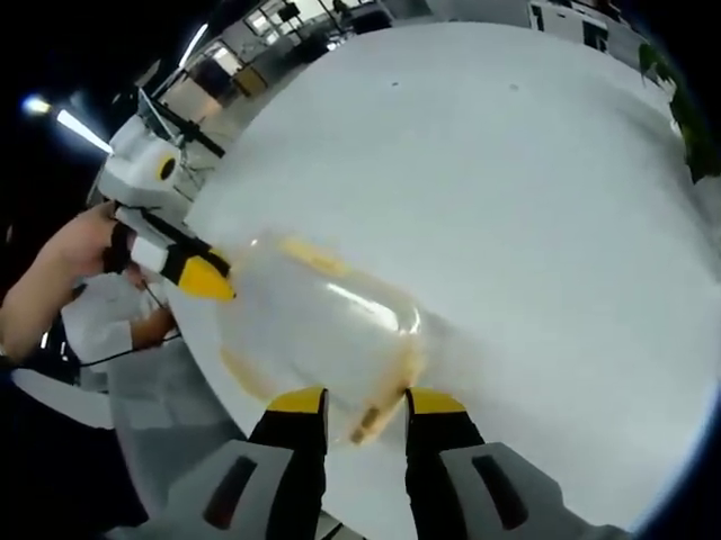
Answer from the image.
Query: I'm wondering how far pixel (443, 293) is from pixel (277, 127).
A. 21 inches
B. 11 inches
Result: A. 21 inches
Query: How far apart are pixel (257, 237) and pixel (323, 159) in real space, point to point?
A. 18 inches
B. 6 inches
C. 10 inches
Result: B. 6 inches
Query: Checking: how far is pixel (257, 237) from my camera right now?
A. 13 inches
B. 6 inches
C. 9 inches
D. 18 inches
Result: A. 13 inches
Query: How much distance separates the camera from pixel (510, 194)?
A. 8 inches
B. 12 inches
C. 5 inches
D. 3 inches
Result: A. 8 inches
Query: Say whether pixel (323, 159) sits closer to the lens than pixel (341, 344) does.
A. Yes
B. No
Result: B. No
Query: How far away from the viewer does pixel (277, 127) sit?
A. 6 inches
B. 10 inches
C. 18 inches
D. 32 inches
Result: C. 18 inches
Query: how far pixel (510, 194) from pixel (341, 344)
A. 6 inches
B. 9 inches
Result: B. 9 inches
